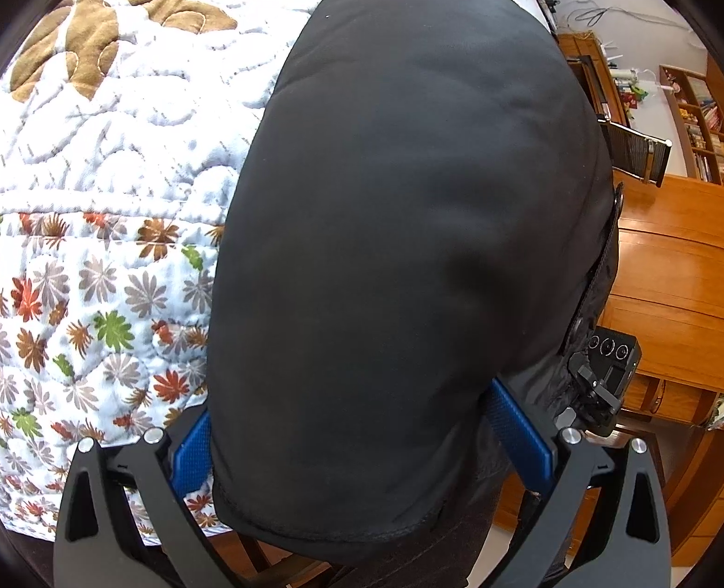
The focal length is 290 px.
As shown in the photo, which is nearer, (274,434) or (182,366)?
(274,434)

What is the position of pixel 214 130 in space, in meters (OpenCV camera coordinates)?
(-0.063, -0.070, 0.096)

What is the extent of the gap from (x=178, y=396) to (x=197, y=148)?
0.360ft

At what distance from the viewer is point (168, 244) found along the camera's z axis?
0.09 metres

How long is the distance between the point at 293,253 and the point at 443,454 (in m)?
0.09

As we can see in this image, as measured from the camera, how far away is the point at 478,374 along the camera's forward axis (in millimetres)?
90

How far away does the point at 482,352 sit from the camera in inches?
3.29

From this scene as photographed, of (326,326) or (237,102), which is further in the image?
(237,102)

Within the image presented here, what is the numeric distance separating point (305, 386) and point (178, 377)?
0.08 m

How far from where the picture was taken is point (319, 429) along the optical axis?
7.2 cm

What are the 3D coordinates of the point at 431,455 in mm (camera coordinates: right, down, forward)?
(24, 56, 87)

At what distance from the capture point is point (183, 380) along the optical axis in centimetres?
10.7

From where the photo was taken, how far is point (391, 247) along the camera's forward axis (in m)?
0.07

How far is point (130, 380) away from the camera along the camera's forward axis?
0.09 metres

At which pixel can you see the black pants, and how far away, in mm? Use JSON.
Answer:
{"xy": [407, 234], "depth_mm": 65}

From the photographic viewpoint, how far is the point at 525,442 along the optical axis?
2.82 inches

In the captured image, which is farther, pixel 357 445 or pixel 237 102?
pixel 237 102

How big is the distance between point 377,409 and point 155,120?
0.14 m
